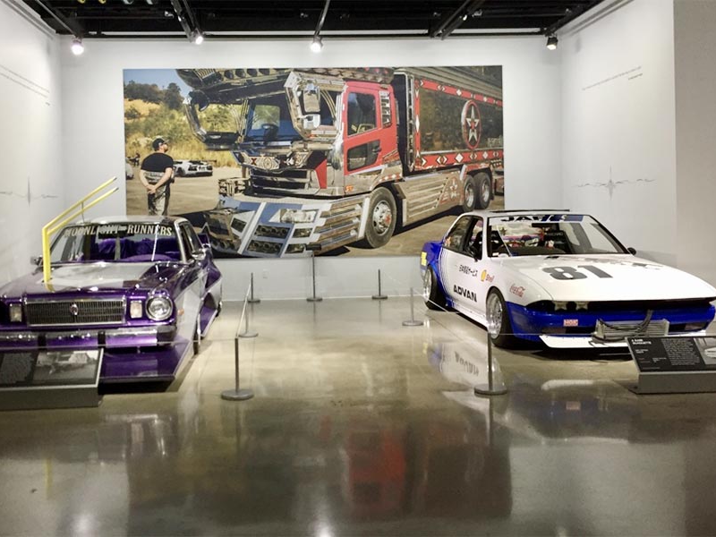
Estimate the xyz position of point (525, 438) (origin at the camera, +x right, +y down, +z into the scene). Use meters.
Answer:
(0.97, 0.98, 4.06)

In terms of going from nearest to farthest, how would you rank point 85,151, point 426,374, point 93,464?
point 93,464 → point 426,374 → point 85,151

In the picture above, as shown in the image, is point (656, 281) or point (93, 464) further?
point (656, 281)

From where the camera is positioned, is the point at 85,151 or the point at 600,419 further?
the point at 85,151

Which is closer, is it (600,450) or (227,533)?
(227,533)

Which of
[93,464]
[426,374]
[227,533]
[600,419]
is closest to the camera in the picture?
[227,533]

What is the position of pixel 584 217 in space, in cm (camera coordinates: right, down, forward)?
(243, -55, 755)

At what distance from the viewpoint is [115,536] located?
9.27 ft

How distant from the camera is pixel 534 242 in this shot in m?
7.68

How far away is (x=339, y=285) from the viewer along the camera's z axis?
10981 millimetres

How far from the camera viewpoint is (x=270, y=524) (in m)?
2.92

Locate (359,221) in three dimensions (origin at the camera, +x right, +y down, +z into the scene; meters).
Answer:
(0.02, -0.74, 11.02)

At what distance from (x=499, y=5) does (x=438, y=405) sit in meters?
7.29

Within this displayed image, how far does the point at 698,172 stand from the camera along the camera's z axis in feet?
26.3

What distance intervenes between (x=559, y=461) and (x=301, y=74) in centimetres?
839

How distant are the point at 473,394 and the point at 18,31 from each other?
24.1 ft

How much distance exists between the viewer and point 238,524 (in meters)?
2.92

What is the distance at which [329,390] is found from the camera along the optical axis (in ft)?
17.1

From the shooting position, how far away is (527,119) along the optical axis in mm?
11324

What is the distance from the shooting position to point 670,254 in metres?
8.15

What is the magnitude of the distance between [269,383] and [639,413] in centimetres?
266

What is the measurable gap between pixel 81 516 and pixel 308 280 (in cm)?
796

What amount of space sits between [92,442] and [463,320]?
17.5 ft
